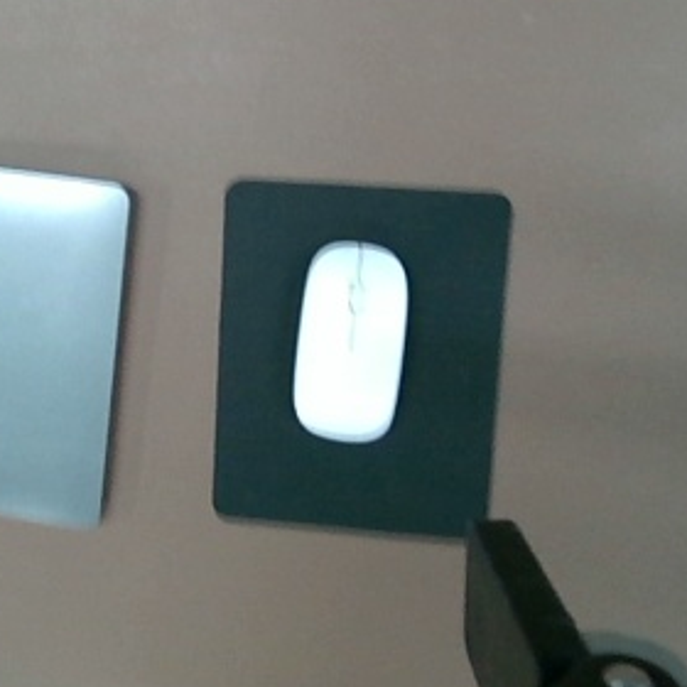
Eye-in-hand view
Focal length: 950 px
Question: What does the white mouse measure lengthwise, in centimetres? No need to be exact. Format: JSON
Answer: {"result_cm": 11}

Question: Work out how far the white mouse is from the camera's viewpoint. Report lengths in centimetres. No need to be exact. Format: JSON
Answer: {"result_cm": 53}

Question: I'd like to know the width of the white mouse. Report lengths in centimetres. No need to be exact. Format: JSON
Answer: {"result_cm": 6}

